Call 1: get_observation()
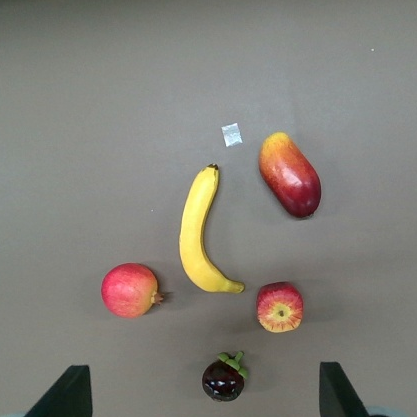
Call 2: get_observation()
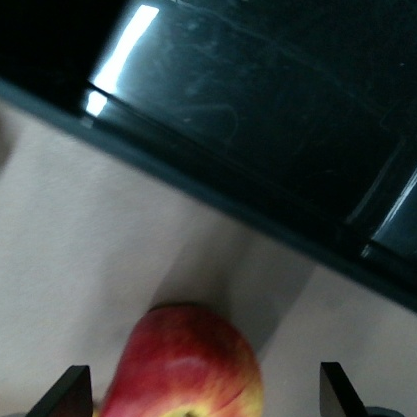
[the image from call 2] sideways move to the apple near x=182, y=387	left: 8 millimeters
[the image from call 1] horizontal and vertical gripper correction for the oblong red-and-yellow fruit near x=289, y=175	right: 85 millimeters and up: 98 millimeters
